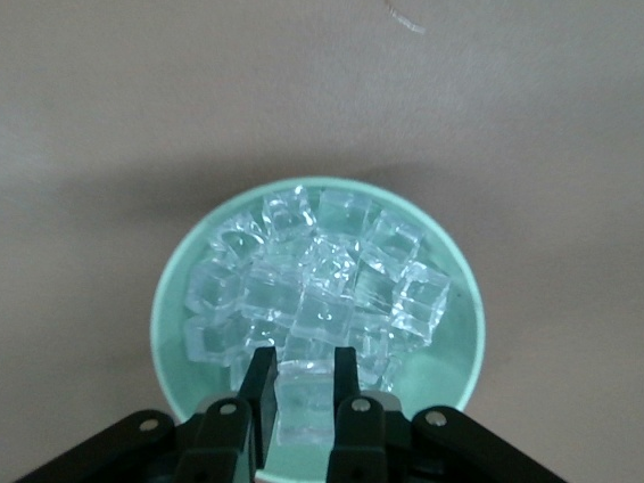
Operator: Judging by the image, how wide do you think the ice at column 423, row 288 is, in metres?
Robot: 0.023 metres
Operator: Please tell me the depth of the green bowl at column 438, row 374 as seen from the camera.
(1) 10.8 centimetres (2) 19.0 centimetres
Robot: (2)
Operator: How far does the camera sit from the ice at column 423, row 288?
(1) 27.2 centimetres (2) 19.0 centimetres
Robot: (2)
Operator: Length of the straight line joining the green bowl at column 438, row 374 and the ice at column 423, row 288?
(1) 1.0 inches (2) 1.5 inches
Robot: (2)
